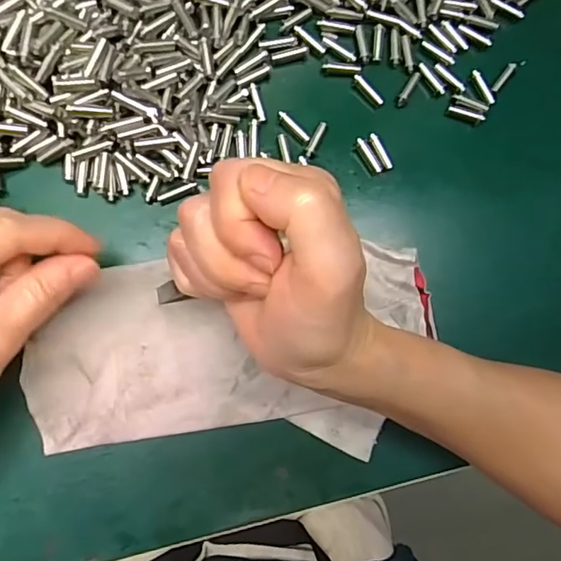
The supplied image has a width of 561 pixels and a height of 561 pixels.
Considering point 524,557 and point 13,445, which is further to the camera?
point 524,557

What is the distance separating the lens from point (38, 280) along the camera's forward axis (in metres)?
0.212

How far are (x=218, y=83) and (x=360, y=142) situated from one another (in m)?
0.081

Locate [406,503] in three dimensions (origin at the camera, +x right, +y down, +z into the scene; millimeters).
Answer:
(131, 232, 560)

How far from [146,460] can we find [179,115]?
170mm

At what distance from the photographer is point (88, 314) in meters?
0.262

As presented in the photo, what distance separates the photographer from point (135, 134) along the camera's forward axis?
26.2 centimetres

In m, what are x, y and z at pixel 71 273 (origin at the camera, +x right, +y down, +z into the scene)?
(-0.085, -0.003, 0.220)

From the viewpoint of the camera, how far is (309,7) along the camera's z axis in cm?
29.1

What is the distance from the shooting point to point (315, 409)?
0.271 meters

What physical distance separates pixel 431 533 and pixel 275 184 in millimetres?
488

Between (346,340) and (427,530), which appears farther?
(427,530)

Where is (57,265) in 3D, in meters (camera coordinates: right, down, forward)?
(-0.090, -0.006, 0.218)

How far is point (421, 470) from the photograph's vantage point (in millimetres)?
262

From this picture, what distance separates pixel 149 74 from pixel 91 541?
22.8 cm

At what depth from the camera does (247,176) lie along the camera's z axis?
0.179 metres

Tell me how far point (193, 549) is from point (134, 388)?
21.8cm

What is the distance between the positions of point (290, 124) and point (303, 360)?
14.1 centimetres

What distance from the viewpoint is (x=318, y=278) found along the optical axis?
174 mm

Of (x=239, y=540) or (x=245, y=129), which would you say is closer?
(x=245, y=129)

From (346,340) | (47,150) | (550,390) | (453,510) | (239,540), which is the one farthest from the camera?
(453,510)

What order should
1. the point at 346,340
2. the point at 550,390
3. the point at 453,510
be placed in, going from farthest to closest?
the point at 453,510 → the point at 550,390 → the point at 346,340

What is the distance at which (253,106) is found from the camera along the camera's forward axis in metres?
0.282
